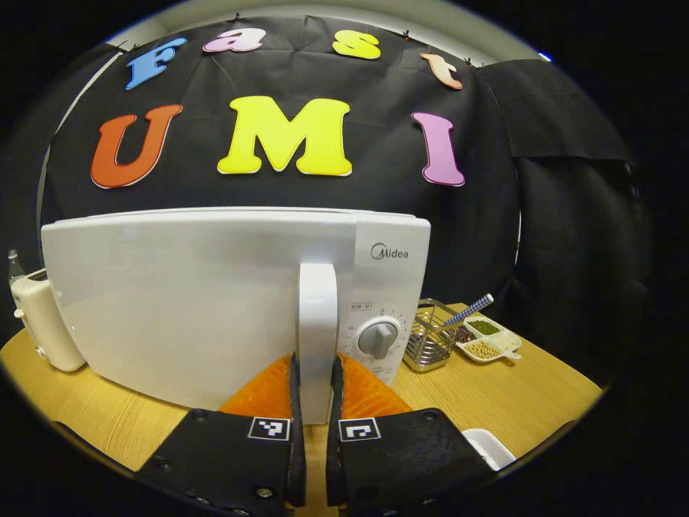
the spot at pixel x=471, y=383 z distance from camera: 25 centimeters
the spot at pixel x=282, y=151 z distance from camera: 48 centimeters
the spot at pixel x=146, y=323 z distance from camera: 10 centimeters
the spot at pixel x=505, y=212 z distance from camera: 67 centimeters
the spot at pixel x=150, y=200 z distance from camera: 40 centimeters
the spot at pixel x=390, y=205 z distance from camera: 56 centimeters
